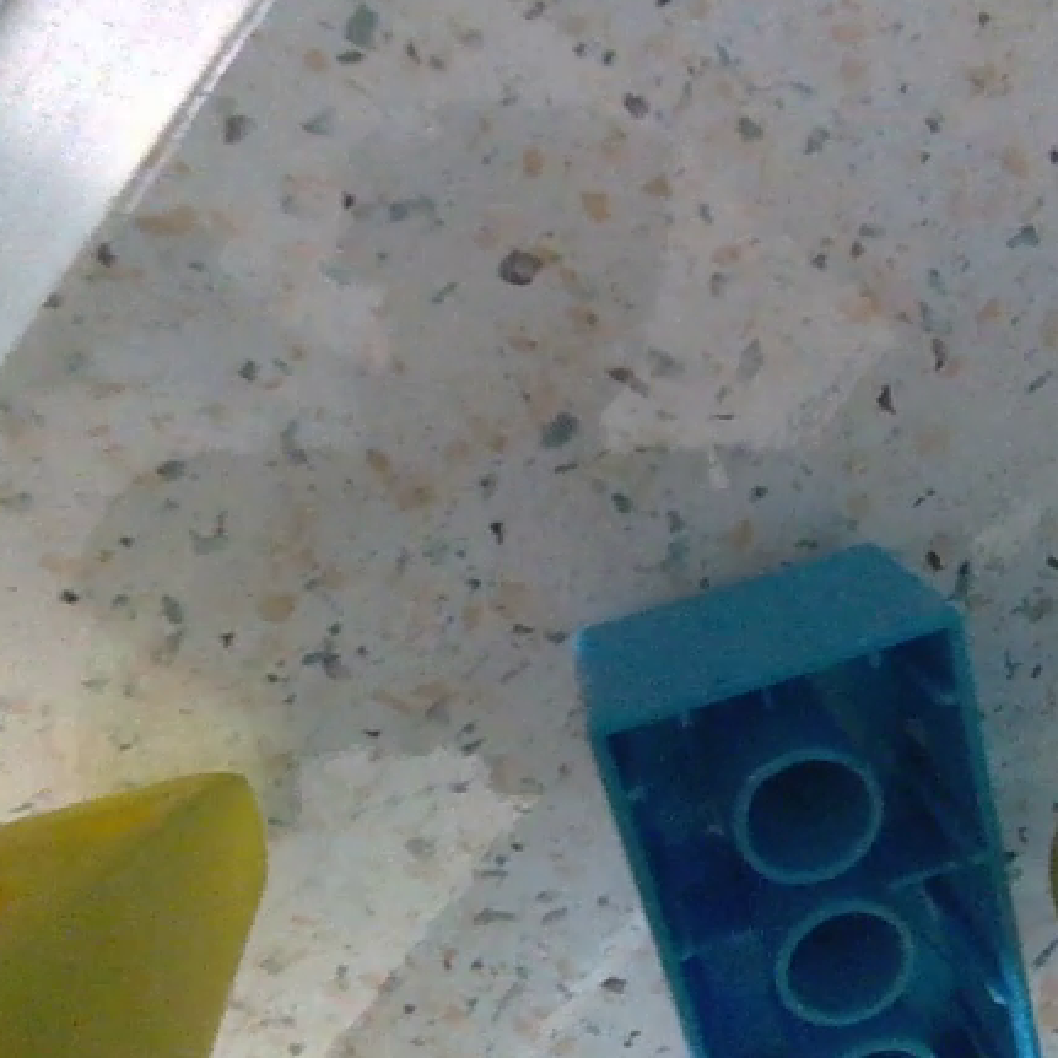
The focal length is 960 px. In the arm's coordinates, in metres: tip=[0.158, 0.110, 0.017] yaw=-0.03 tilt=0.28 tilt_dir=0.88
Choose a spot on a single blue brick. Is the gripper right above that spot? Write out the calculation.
Single blue brick: at (801, 823)
Where the gripper would land: (653, 828)
Error right in the image ≈ 0.012 m
Error up in the image ≈ 0.006 m
Image right, in the arm's axes = (cos(yaw), sin(yaw)) = (cos(-0.03), sin(-0.03)) = (1.000, -0.030)
Image up, in the arm's axes = (-sin(yaw), cos(yaw)) = (0.030, 1.000)
Move = error right · image right + error up · image up = 0.012 · (1.000, -0.030) + 0.006 · (0.030, 1.000) = (0.012, 0.006) m
Goal = tip + move = (0.158, 0.110) + (0.012, 0.006) = (0.170, 0.116) m
Distance to move = √(0.012² + 0.006²) = 0.013 m
Lined up (within 0.02 m)? 0.013 < 0.02, so yes
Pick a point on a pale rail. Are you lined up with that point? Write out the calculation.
Pale rail: at (28, 111)
Where the gripper would land: (653, 828)
Error right in the image ≈ -0.051 m
Error up in the image ≈ 0.066 m
Image right, in the arm's axes = (cos(yaw), sin(yaw)) = (cos(-0.03), sin(-0.03)) = (1.000, -0.030)
Image up, in the arm's axes = (-sin(yaw), cos(yaw)) = (0.030, 1.000)
Move = error right · image right + error up · image up = -0.051 · (1.000, -0.030) + 0.066 · (0.030, 1.000) = (-0.049, 0.068) m
Goal = tip + move = (0.158, 0.110) + (-0.049, 0.068) = (0.109, 0.178) m
Distance to move = √((-0.049)² + 0.068²) = 0.084 m
Lined up (within 0.02 m)? 0.084 ≥ 0.02, so no
